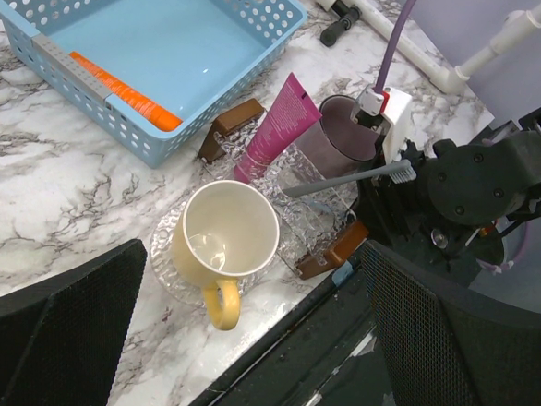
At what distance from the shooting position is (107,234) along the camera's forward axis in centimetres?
34.8

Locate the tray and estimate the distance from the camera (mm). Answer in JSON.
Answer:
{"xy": [183, 41], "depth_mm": 476}

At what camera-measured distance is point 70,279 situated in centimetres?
10.1

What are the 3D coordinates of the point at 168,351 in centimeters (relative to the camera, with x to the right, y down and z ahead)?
(-9.4, 13.6, 33.1)

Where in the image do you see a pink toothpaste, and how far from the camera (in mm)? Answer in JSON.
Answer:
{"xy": [280, 125], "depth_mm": 326}

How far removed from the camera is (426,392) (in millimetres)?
91

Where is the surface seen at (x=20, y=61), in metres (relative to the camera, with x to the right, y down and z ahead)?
(-0.265, -0.150, 0.378)

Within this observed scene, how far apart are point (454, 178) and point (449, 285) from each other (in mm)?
195

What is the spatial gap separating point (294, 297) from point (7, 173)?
31.1 centimetres

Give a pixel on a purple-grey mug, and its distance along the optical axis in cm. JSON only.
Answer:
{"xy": [340, 138], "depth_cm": 42.0}

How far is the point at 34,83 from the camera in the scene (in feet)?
1.231

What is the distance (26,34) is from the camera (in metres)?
0.304

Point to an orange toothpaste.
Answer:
[123, 92]

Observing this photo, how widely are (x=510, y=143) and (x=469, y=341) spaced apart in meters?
0.221

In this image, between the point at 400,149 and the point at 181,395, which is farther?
the point at 400,149

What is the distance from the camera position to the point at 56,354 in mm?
89

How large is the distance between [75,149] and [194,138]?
12.7 cm

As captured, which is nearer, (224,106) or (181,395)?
(181,395)

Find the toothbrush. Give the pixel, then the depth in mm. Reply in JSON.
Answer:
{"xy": [344, 180], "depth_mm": 330}

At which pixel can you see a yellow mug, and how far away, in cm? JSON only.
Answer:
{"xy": [224, 235], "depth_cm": 37.3}

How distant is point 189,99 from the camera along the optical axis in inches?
17.51

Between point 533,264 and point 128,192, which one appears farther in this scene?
point 533,264

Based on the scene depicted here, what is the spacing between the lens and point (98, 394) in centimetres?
11.0
